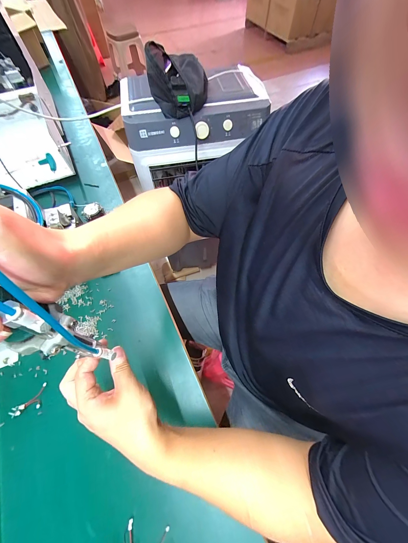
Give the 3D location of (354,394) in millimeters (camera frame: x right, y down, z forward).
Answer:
(139, 115, 201)

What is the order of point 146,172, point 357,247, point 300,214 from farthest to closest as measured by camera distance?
point 146,172
point 300,214
point 357,247

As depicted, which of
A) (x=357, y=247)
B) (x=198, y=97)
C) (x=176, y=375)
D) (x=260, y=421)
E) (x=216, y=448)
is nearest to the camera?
(x=357, y=247)

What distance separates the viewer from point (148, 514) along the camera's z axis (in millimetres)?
326

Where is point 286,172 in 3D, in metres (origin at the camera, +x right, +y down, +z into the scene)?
(0.090, -0.108, 0.236)

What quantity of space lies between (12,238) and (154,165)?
23.51 inches

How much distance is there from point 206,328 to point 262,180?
0.446 meters

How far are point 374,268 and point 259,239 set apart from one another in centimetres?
13.0

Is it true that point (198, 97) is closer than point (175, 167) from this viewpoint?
Yes

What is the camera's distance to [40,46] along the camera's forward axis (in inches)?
33.38

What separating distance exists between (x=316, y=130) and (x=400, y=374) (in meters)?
0.230

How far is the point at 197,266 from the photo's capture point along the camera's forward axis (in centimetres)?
128.5

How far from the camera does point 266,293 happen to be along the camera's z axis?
0.280m

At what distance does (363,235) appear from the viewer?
18.4 centimetres

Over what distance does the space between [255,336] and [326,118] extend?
28.0cm

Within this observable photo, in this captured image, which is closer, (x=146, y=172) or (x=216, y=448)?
(x=216, y=448)

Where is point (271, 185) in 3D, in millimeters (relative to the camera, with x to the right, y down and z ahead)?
(79, -100, 253)

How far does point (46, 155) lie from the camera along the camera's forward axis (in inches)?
24.88

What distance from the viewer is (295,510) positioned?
0.783 feet

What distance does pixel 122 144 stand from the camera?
4.638 ft

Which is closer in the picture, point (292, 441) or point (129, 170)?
point (292, 441)

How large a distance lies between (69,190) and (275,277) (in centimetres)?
63.4

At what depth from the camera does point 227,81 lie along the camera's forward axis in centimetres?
64.1
